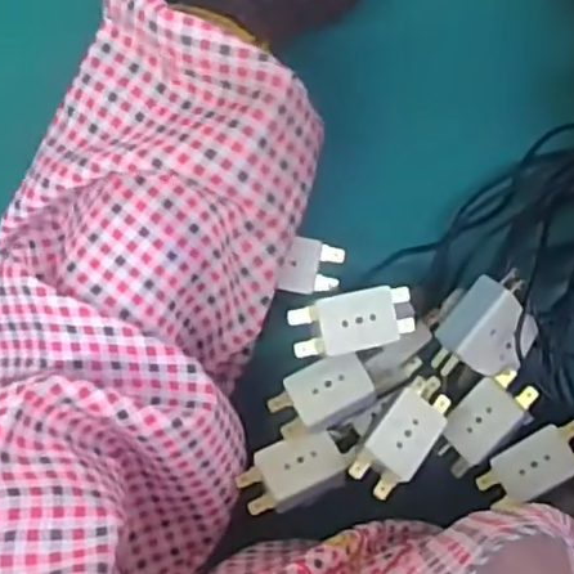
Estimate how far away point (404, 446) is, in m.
0.38
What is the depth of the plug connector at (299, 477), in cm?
38.1
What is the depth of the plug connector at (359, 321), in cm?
37.3
